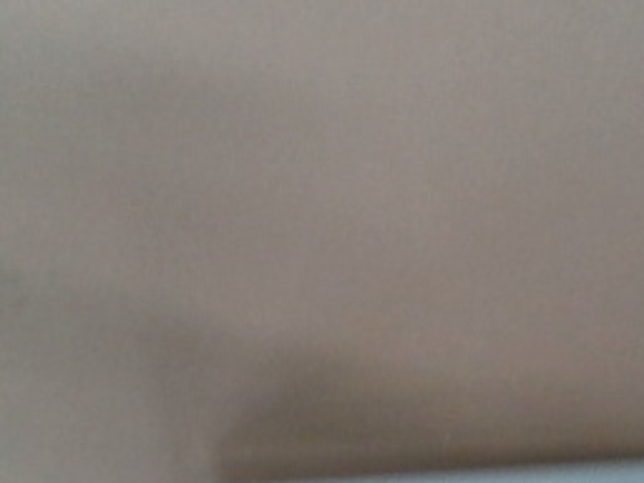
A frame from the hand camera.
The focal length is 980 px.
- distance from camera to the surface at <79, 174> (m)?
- 0.338 meters
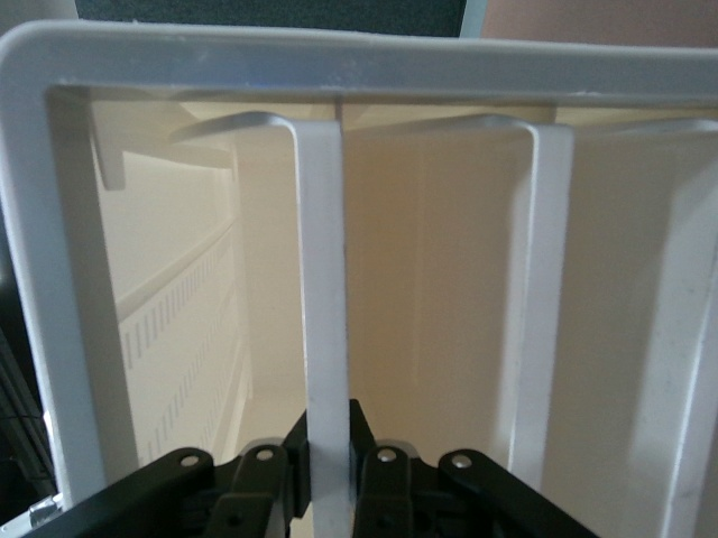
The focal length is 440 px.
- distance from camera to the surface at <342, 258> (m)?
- 0.112 meters
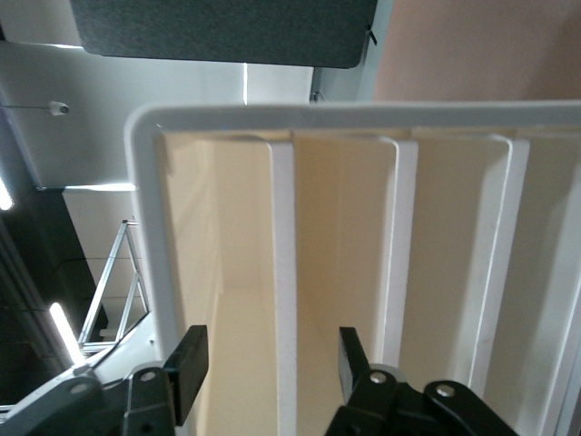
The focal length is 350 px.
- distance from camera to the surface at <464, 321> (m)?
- 0.239 meters
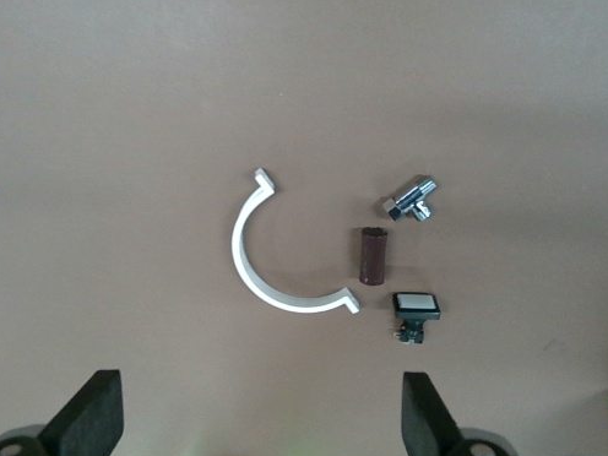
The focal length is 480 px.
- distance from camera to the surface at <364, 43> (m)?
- 0.476 meters
